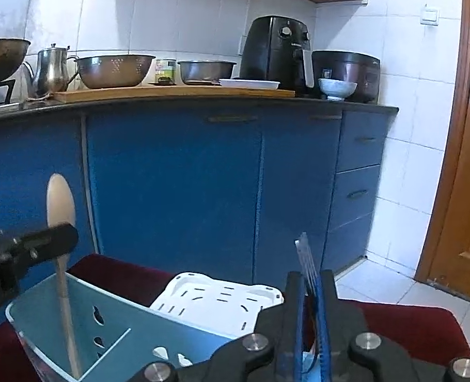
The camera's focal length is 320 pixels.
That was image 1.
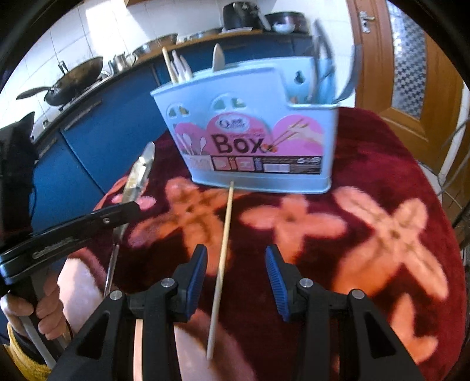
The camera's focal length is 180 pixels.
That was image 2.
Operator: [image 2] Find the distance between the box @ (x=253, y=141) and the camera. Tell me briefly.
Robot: 16.4 centimeters or so.
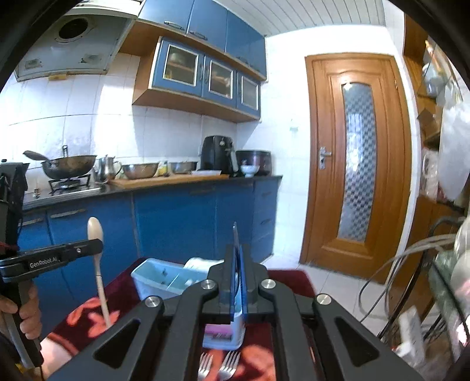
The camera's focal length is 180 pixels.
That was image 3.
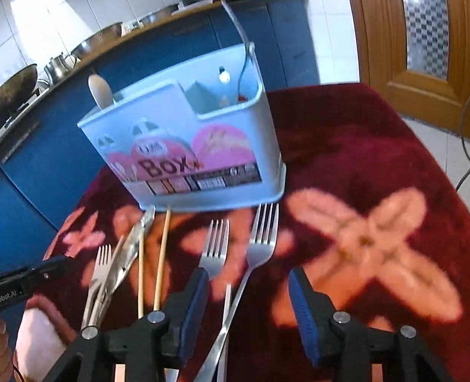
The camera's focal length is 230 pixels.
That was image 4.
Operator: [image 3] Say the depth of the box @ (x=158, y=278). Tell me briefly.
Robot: 31.1 centimeters.
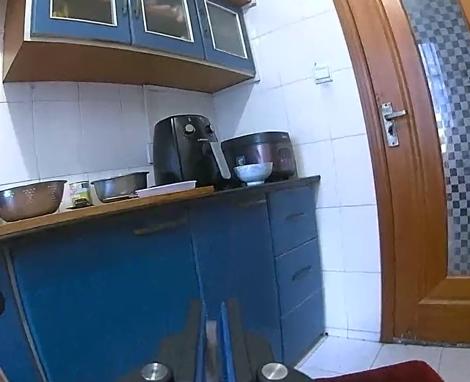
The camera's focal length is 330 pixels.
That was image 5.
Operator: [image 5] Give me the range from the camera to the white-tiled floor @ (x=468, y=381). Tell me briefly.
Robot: 81.6 centimeters from the camera.
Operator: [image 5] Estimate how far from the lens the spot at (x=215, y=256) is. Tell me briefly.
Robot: About 91.6 centimeters from the camera.
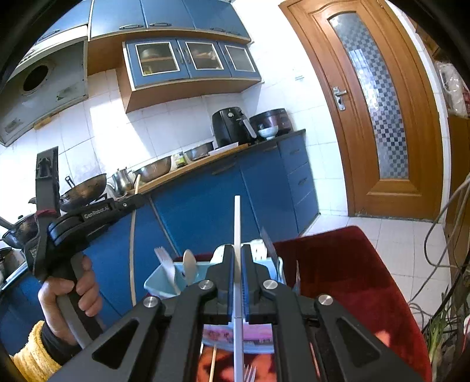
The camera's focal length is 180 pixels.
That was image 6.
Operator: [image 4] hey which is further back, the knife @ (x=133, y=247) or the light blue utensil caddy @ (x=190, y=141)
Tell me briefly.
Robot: Farther: the knife
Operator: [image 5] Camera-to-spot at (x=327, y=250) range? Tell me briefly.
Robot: Estimated at 144.9 centimeters.
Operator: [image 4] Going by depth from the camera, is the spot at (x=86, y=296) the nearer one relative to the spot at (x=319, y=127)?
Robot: yes
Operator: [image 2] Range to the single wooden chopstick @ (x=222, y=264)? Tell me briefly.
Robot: About 15.0 centimeters from the camera.
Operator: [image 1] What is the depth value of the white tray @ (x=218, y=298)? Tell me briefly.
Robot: Roughly 26.5 centimeters.
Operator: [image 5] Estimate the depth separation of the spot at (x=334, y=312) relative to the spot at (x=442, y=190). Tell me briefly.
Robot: by 33.9 centimeters
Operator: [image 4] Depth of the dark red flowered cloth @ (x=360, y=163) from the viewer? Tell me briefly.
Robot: I'd say 22.6 centimeters.
